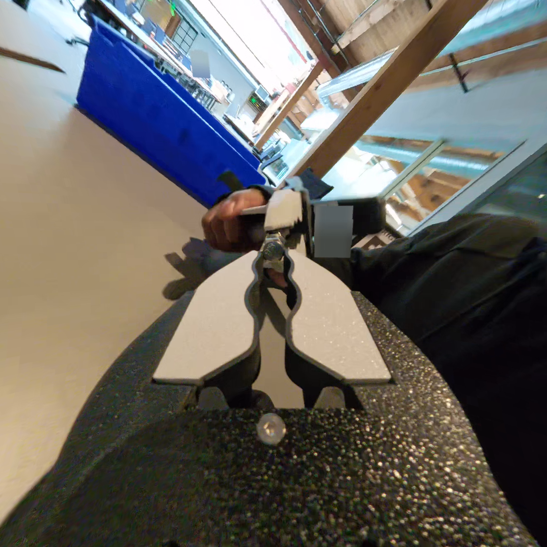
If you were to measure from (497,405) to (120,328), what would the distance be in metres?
0.350

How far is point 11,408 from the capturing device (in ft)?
0.309

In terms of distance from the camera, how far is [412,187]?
3.906m

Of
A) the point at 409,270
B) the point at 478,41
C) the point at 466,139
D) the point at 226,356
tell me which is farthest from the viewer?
the point at 466,139

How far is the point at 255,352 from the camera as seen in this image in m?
0.074

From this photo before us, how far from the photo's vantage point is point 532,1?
4.676ft

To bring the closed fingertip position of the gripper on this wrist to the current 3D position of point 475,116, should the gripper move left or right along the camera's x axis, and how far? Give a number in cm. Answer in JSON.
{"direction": "right", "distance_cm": 218.1}

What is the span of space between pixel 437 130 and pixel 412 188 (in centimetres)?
116.9

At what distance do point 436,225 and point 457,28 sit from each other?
1833mm

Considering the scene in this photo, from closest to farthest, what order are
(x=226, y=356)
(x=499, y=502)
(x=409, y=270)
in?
(x=499, y=502), (x=226, y=356), (x=409, y=270)

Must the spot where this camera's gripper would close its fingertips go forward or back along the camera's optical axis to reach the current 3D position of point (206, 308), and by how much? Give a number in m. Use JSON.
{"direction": "back", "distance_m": 0.057}

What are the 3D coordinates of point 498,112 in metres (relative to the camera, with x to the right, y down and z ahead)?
(2.229, -1.589, 2.268)

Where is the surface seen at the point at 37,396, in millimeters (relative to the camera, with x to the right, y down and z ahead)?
(-105, 55, 102)

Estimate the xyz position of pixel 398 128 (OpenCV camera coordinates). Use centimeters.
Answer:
(195.1, -227.2, 358.4)

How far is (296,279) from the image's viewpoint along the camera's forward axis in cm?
10.4

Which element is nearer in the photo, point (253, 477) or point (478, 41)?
point (253, 477)

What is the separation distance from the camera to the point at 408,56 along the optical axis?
55.05 inches

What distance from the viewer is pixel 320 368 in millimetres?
67

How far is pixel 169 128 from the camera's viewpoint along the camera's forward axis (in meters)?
0.342

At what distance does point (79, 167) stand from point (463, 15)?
7.165ft

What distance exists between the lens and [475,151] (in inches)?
111.69

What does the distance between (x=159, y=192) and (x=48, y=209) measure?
0.153 m

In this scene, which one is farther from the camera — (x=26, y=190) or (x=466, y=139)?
(x=466, y=139)

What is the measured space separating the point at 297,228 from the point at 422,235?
0.302m

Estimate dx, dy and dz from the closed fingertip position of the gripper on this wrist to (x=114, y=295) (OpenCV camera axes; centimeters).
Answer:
(-11.2, 2.5, 1.8)

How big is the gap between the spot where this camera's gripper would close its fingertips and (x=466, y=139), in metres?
3.348

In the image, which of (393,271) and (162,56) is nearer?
(393,271)
